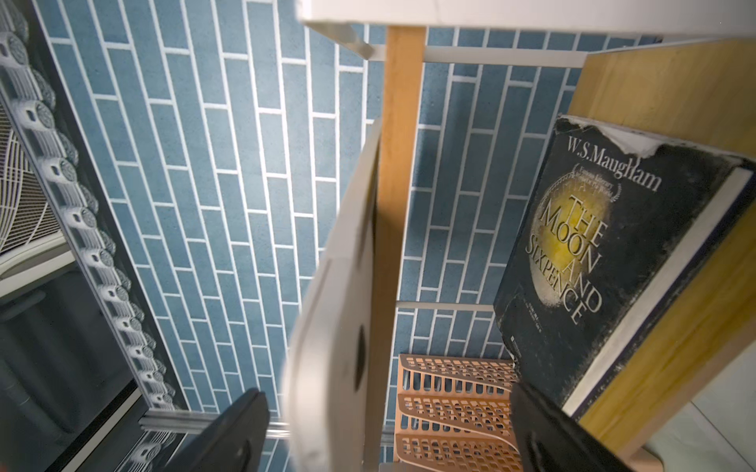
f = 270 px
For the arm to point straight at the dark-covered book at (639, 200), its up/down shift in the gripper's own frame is four centimetres up.
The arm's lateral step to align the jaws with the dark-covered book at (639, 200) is fifteen centimetres right.
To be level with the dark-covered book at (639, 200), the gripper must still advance nine centimetres.
